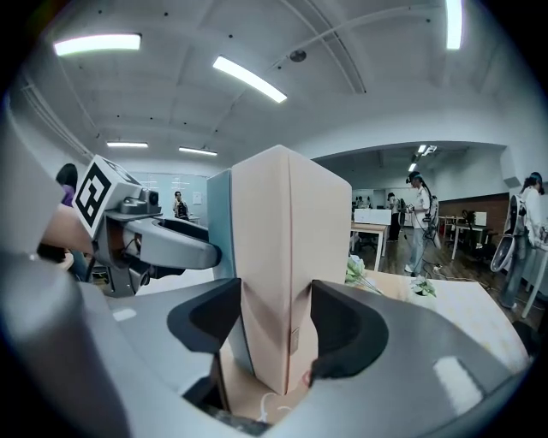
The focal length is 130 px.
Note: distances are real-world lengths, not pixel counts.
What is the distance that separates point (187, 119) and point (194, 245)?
469.0 centimetres

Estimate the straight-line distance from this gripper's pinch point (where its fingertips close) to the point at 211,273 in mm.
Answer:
534

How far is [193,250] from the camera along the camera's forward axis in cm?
10.4

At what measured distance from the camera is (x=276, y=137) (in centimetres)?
337.5

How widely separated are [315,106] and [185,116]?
3.510 metres

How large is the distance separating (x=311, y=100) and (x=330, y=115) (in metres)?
0.708

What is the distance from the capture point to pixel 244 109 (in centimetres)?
279.0

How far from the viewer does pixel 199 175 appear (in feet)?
14.548

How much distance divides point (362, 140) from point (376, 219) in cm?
146.2

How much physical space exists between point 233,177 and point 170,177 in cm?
533.6

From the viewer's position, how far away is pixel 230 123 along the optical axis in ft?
10.981

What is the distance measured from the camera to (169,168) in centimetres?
363.9

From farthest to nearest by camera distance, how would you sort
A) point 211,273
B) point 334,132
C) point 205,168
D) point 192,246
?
point 205,168 > point 334,132 > point 211,273 > point 192,246

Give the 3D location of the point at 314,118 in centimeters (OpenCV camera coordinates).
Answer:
(87.7, -228.4, 249.9)

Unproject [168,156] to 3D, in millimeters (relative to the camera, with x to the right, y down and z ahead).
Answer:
(-3790, -2147, 3498)

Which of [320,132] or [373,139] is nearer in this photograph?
[373,139]

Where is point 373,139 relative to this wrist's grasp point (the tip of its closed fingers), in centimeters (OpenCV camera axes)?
(174.2, -144.1, 168.0)

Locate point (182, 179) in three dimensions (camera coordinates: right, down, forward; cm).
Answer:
(-342.9, -139.7, 403.6)

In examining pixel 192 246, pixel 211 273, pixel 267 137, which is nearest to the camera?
pixel 192 246

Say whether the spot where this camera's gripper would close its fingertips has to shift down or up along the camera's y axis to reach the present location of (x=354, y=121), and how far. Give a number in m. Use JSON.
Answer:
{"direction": "up", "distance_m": 1.914}

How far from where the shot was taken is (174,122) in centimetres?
277.1

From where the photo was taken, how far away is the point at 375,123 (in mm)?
1694

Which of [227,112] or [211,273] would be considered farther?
[227,112]

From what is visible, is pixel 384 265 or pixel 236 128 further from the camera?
pixel 236 128

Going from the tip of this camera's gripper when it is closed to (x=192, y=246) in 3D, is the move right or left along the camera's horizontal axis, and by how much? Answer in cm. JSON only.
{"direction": "left", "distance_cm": 6.9}

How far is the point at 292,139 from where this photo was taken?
303.3 cm

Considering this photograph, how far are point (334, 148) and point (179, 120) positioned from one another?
168.92 inches
